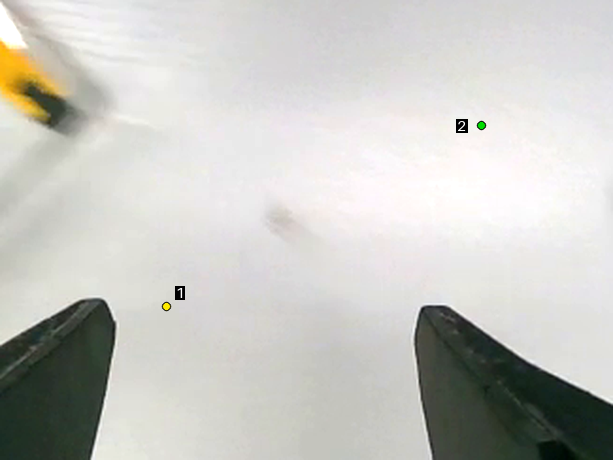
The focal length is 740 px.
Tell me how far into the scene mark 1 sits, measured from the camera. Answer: About 28.5 cm
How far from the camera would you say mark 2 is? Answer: About 30.1 cm
